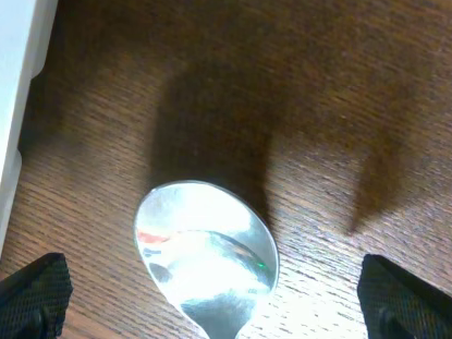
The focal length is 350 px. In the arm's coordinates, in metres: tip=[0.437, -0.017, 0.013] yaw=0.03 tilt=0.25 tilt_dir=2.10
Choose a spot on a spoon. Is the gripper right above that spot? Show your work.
Spoon: pixel (208, 251)
Spot straight below the gripper: (215, 246)
Gap right in the image ≈ -0.002 m
Gap up in the image ≈ -0.002 m
Image right, in the arm's axes = (cos(yaw), sin(yaw)) = (cos(0.03), sin(0.03)) = (1.000, 0.030)
Image up, in the arm's axes = (-sin(yaw), cos(yaw)) = (-0.030, 1.000)
Move = gap right × image right + gap up × image up = -0.002 × (1.000, 0.030) + (-0.002) × (-0.030, 1.000) = (-0.002, -0.002) m
Target = tip + move = (0.437, -0.017) + (-0.002, -0.002) = (0.435, -0.019) m
Length of the move = √((-0.002)² + (-0.002)²) = 0.003 m
Lined up (within 0.02 m)? 0.003 < 0.02, so yes
